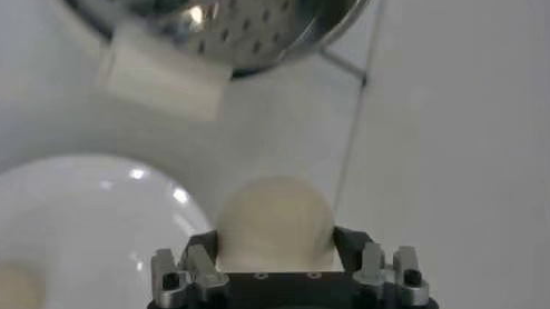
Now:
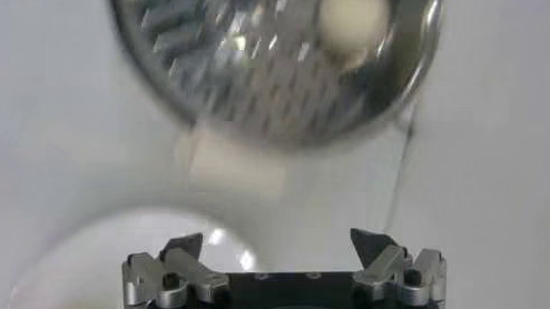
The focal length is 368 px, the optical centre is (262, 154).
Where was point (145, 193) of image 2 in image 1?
[74, 138]
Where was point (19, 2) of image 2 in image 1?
out of view
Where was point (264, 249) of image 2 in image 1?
[212, 200]
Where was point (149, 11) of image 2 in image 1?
out of view
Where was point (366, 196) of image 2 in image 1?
[319, 145]
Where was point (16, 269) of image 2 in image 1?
out of view
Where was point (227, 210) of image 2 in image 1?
[170, 158]
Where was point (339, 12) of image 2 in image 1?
out of view
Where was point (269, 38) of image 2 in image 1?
out of view
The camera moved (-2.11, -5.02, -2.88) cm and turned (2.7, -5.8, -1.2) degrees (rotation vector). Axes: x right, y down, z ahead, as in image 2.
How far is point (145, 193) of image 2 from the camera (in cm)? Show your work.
In image 1: (74, 138)
Lens distortion: small
Corrected for the turn = (74, 138) rotated by (-2.7, 5.8, 1.2) degrees = (119, 152)
Shift in y = 152 - 193 = -41 px
Pixels from centre = 152 - 154 = -2 px
Depth = (focal length * move down - pixels from centre * move ahead) / shift = (368 * (-5.02) - (-2) * (-2.88)) / (-41) = (-1847.36 - 5.76) / (-41) = -1853.12 / (-41) = 45.2 cm
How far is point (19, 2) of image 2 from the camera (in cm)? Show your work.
In image 1: out of view, so can't triangulate
Depth ~ 40.4 cm
